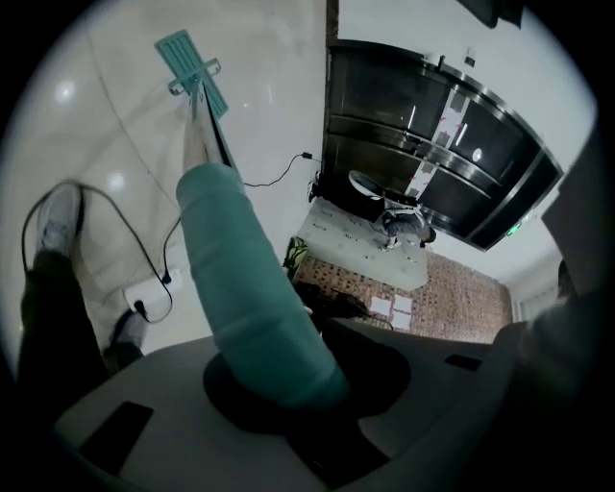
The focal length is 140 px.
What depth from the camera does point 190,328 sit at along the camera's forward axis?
1.879ft

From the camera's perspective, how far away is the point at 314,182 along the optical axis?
173.7cm

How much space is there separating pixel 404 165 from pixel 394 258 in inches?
48.53

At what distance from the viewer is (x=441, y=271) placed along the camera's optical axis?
203.2 centimetres

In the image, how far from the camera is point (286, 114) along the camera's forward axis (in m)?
0.741

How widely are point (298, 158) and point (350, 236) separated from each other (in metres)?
1.193

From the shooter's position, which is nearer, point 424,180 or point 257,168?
point 257,168

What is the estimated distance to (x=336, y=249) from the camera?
181.4cm

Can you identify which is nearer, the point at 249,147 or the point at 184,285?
the point at 184,285

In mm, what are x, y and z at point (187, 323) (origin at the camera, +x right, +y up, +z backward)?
(-600, -392, -548)

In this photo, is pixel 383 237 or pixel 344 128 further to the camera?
pixel 383 237

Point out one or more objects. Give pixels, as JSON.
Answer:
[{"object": "teal grip", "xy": [251, 289]}]

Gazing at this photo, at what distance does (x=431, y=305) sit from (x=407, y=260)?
0.922 m

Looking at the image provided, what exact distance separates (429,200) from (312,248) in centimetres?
189.3

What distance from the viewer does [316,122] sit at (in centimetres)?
116.0

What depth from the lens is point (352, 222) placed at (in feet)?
6.600

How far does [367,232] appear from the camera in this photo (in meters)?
1.954

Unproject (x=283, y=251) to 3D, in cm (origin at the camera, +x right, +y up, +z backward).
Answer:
(-27.4, -7.0, -161.9)
